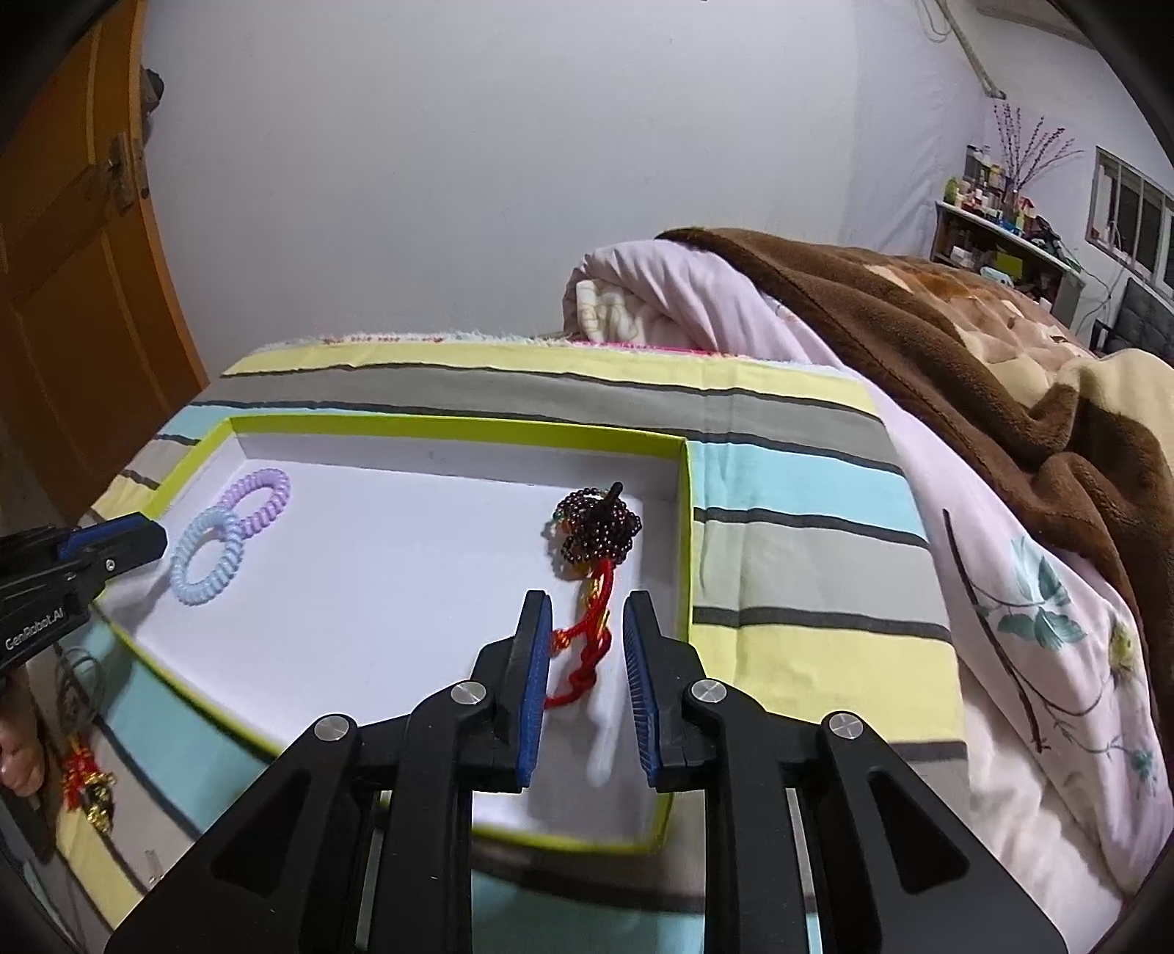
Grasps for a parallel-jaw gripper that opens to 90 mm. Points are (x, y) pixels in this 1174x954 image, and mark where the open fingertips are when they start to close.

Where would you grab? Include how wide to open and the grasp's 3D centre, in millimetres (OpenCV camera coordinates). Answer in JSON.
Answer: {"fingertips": [[557, 884], [569, 803]], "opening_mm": 26, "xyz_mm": [-6, 99, 99]}

